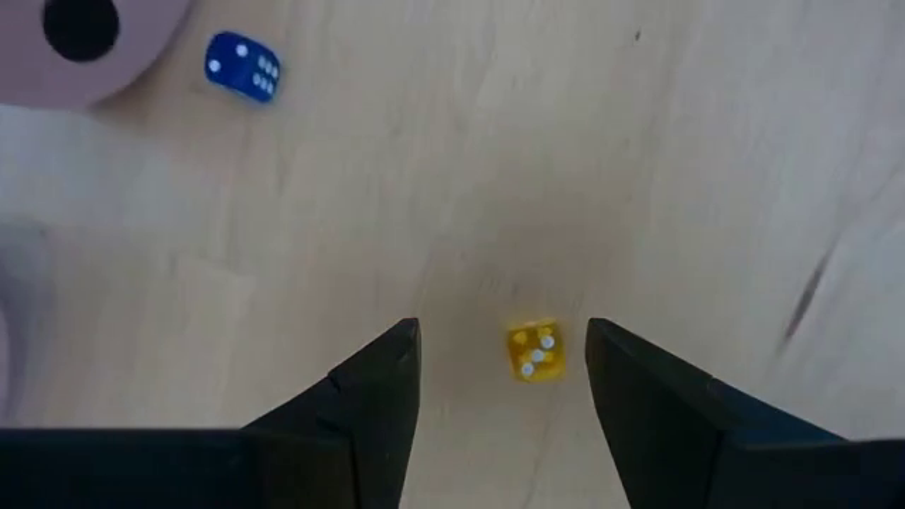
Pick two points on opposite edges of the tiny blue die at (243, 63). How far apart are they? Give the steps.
Real span ~ 1.4 cm
Edge pixels: (232, 91), (253, 42)
Span in pixels = sqrt((253 - 232)**2 + (91 - 42)**2) = 53 px
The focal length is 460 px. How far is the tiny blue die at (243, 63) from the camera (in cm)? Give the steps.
Distance = focal length * real span / span in pixels = 460 * 1.4 / 53 = 12.2 cm
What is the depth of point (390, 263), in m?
0.133
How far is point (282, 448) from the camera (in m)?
0.041
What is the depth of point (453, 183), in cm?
13.0
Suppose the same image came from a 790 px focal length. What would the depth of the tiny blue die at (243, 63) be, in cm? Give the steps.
Distance = focal length * real span / span in pixels = 790 * 1.4 / 53 = 20.9 cm
